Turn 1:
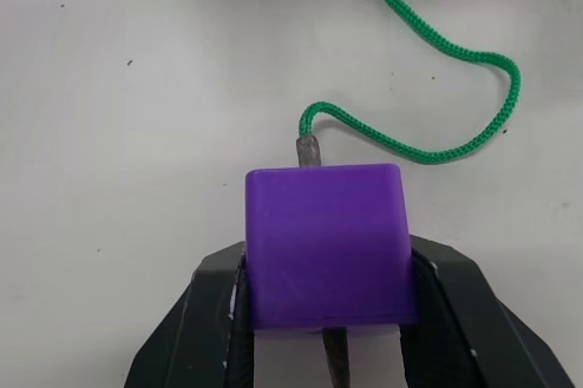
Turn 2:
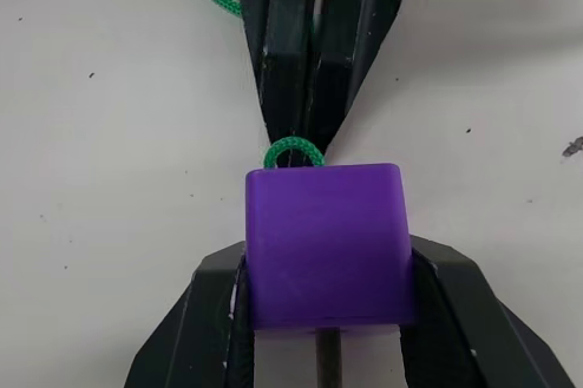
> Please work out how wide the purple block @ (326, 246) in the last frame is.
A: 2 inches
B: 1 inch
B
